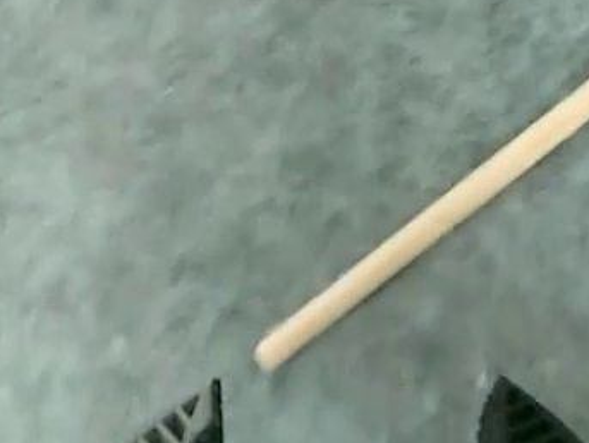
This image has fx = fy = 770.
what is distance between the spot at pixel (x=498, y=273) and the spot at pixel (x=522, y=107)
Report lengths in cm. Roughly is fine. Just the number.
3
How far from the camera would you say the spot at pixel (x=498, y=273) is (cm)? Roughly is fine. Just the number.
15
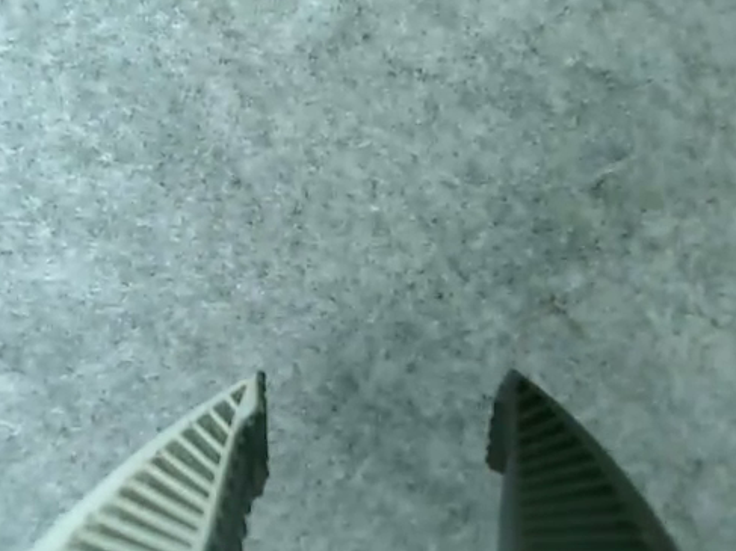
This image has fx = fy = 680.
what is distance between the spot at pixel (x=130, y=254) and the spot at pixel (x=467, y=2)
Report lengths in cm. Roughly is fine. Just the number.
10
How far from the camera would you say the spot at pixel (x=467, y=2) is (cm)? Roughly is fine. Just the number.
16
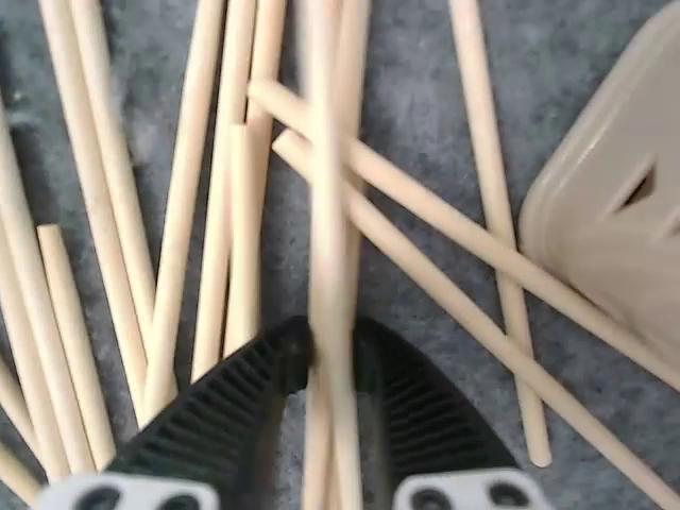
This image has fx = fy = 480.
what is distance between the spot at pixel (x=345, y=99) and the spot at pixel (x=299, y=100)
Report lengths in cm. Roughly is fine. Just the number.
1
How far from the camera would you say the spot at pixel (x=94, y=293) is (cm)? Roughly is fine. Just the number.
12
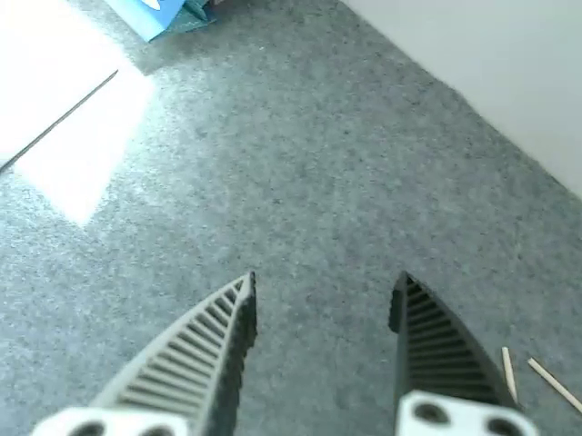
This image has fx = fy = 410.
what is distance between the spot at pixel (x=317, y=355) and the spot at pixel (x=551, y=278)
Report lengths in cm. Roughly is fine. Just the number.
24
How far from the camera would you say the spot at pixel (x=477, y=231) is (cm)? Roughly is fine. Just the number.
39
